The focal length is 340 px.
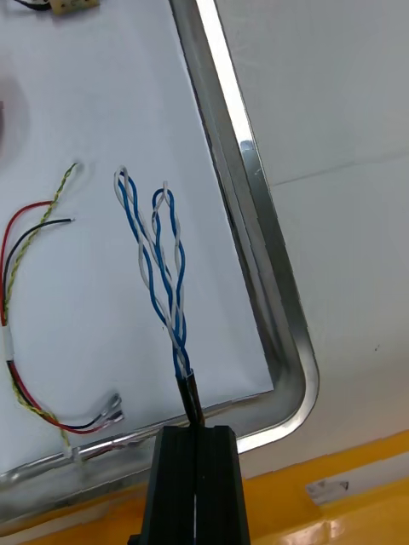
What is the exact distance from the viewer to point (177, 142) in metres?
0.225

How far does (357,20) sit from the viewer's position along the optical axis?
0.231 m

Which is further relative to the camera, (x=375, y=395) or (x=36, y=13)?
(x=375, y=395)

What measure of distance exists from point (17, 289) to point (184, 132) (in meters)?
0.154

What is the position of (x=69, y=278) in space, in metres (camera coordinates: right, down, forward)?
(-0.086, 0.005, 0.227)

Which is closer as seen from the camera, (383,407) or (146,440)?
(146,440)

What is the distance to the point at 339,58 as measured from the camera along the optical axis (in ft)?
0.764

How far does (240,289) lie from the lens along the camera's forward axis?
0.783 ft

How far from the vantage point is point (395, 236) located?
0.250 meters

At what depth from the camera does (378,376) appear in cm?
26.0

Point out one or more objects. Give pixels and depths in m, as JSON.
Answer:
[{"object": "metal tray", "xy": [251, 214], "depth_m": 0.212}]

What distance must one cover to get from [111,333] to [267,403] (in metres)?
0.120

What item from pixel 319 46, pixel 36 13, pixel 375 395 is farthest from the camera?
pixel 375 395

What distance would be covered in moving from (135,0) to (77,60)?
0.175 feet

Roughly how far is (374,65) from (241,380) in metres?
0.244

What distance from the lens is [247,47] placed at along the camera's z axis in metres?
0.226

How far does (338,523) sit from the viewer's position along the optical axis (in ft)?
0.634

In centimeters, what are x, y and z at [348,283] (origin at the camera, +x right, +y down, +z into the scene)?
(11.3, 0.9, 25.1)
